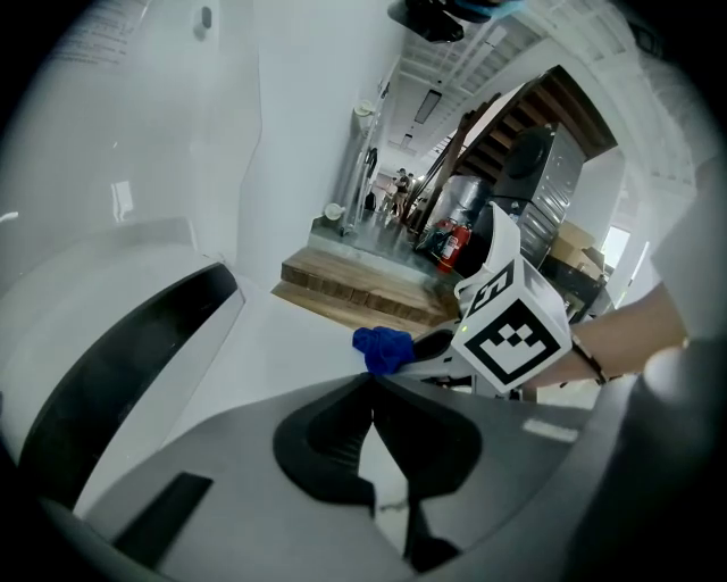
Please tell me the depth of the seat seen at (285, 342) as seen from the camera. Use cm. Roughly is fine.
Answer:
21
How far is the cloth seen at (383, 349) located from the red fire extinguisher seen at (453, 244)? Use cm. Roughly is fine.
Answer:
145
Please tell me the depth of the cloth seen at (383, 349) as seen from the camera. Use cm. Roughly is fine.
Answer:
21
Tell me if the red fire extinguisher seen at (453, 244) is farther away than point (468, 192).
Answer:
no
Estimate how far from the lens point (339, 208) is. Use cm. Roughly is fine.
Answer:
122
